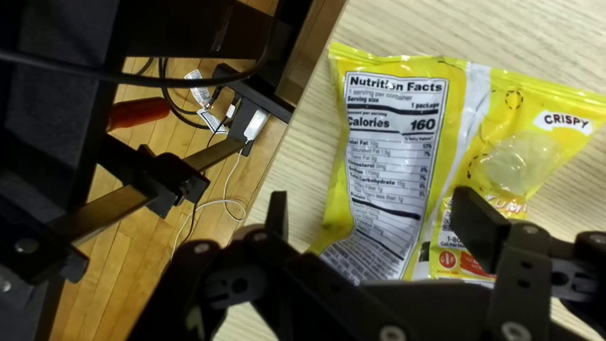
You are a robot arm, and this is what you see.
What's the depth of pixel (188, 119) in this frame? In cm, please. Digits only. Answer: 105
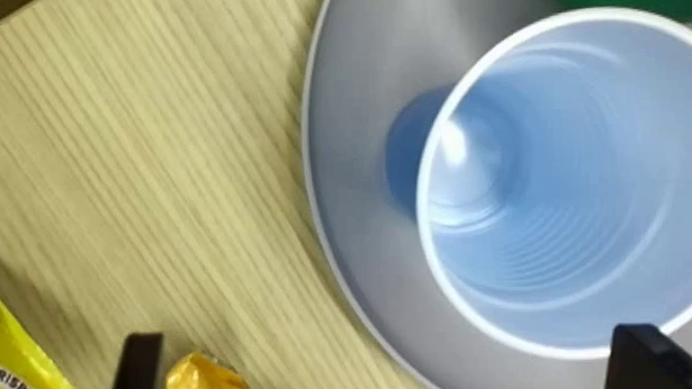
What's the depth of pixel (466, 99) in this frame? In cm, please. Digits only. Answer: 34
